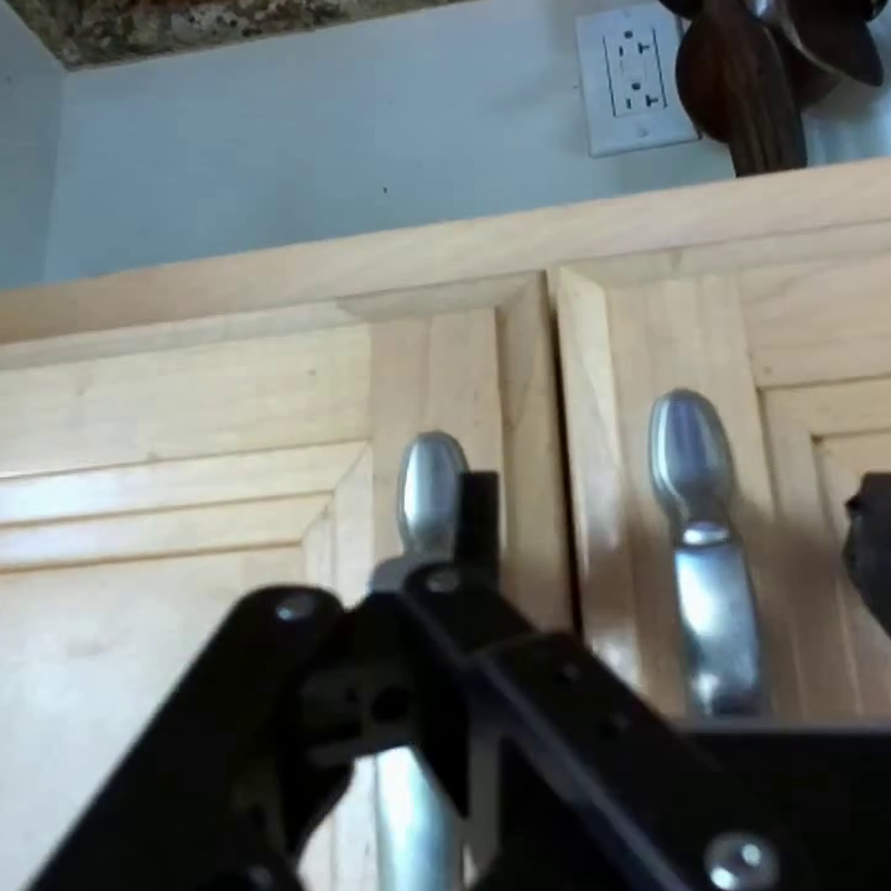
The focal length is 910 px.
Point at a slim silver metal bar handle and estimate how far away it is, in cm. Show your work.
Pixel: (715, 619)
Opposite edges: (673, 559), (741, 549)
Size in the image = √((741 − 673)² + (559 − 549)²) = 69 px
Physical size ≈ 1.1 cm
Distance from the camera = focal length × physical size / size in the image = 910 × 1.1 / 69 = 14.5 cm
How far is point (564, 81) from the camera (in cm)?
60.7
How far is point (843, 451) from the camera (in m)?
0.171
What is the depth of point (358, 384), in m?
0.194
